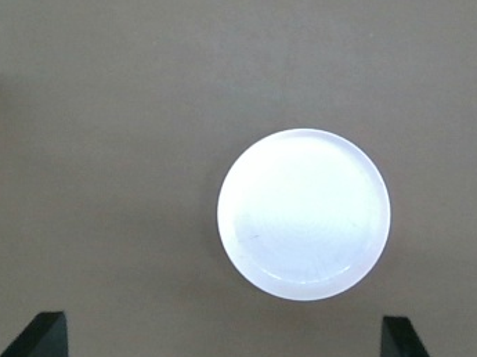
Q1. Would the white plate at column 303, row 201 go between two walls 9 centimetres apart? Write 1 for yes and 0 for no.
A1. 0

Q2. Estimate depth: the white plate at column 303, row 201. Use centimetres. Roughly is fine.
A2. I'd say 58 centimetres.

